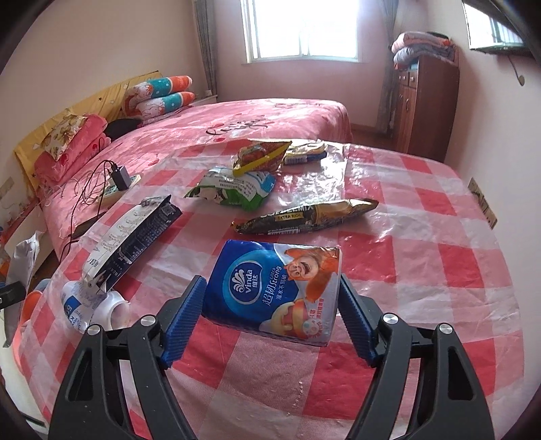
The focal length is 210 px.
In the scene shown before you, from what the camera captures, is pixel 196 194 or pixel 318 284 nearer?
pixel 318 284

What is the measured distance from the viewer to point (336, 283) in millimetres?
98

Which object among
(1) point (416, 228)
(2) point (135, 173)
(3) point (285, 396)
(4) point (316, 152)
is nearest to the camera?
(3) point (285, 396)

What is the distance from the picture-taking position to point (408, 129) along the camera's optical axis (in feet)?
3.760

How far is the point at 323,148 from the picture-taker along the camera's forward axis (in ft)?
1.006

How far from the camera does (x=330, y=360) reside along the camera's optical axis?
11.2 centimetres

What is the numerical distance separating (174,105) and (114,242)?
206.7 cm

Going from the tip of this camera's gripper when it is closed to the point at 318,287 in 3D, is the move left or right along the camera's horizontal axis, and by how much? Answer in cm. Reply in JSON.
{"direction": "right", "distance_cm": 2.1}

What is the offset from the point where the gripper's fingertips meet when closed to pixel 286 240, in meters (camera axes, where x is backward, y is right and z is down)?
(-0.069, 0.012, -0.021)

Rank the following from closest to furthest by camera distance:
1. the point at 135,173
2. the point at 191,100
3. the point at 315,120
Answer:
1. the point at 135,173
2. the point at 315,120
3. the point at 191,100

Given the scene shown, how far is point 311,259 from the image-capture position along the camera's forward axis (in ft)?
0.358

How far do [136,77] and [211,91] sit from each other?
113.6cm

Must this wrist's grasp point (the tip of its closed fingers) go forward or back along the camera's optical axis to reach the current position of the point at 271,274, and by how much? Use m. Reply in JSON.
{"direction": "back", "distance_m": 0.022}

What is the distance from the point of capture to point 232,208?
0.246m

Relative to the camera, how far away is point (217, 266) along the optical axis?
11.8 centimetres

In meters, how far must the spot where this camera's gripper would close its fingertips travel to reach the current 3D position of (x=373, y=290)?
0.083

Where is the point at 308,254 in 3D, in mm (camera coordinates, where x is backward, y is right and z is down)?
(-112, 20, 16)

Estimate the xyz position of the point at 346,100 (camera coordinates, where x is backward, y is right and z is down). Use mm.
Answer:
(-2014, 857, -1438)

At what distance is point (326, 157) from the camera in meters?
0.322

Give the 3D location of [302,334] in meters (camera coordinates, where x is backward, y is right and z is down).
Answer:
(-0.087, 0.014, 0.051)

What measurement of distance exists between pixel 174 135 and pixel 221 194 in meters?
0.923

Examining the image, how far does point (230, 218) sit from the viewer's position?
23.2 centimetres

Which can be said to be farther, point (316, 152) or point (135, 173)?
point (135, 173)

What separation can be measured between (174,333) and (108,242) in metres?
0.173

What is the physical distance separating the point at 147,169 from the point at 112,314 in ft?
2.245

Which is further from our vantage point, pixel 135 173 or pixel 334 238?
pixel 135 173

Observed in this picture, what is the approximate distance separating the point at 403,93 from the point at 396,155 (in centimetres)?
162.3
